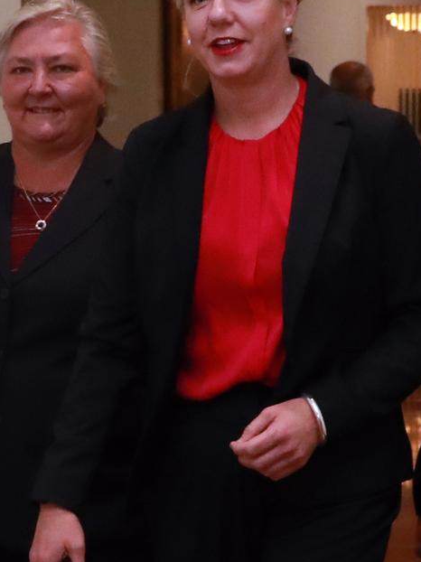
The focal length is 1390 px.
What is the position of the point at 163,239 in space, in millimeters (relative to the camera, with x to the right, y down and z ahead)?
(-79, -69, 2331)

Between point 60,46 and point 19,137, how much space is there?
0.22 metres

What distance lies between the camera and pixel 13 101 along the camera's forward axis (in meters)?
2.99

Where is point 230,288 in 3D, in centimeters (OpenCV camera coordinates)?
(3, 1, 227)

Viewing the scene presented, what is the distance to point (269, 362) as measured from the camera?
7.38 feet

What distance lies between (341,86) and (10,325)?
3482 mm

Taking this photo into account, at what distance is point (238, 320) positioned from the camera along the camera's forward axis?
229 cm

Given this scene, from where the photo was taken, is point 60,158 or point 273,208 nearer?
point 273,208

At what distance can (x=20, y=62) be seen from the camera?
3004mm

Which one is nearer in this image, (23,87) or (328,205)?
(328,205)

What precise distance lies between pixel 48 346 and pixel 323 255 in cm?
86

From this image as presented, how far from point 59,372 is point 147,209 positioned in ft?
2.02

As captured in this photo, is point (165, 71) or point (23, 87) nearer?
point (23, 87)

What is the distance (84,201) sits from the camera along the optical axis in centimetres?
295

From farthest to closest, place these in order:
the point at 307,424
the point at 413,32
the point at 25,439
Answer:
the point at 413,32, the point at 25,439, the point at 307,424

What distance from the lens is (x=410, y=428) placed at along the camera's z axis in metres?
8.13

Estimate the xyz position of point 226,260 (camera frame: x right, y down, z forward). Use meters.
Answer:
(0.03, -0.03, 2.26)

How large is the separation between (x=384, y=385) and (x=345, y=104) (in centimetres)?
48

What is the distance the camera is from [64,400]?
2.47 m

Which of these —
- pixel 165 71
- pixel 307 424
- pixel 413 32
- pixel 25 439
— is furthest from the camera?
pixel 413 32

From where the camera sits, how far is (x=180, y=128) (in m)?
2.41

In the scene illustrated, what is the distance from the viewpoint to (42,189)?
303 centimetres

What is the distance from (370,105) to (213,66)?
0.30 m
